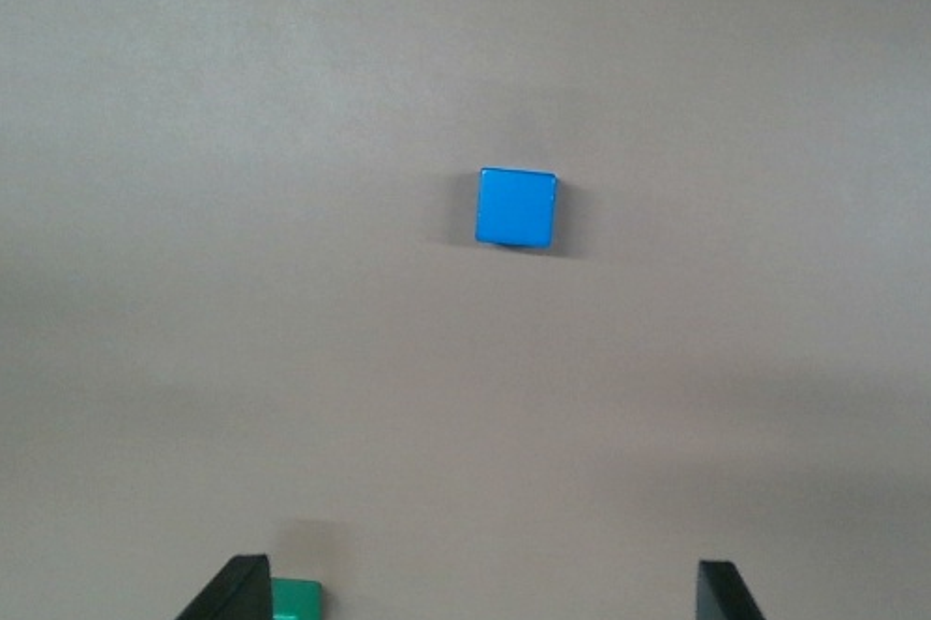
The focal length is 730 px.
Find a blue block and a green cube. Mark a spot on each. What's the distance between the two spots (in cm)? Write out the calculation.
Blue block: pixel (516, 200), depth ≈ 48.1 cm
Green cube: pixel (296, 596), depth ≈ 55.9 cm
Gap across the image ≈ 34.3 cm
Depth gap = 55.9 - 48.1 = 7.8 cm
Straight-line distance = sqrt(gap across the image^2 + depth gap^2) = sqrt(34.3^2 + 7.8^2) = 35.2 cm
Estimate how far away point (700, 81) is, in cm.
51.0
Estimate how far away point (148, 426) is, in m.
0.565
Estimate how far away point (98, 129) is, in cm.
52.8
